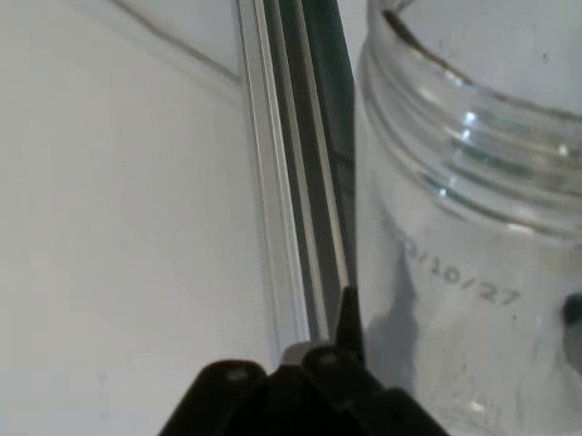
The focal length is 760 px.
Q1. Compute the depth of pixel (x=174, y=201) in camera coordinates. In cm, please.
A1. 68.0 cm

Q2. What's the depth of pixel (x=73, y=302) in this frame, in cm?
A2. 59.3 cm

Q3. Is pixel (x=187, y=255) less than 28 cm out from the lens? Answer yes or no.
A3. no

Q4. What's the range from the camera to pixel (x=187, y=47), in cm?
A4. 76.6 cm

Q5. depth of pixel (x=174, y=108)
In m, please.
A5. 0.726 m

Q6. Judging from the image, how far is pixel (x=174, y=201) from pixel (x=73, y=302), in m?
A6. 0.132 m

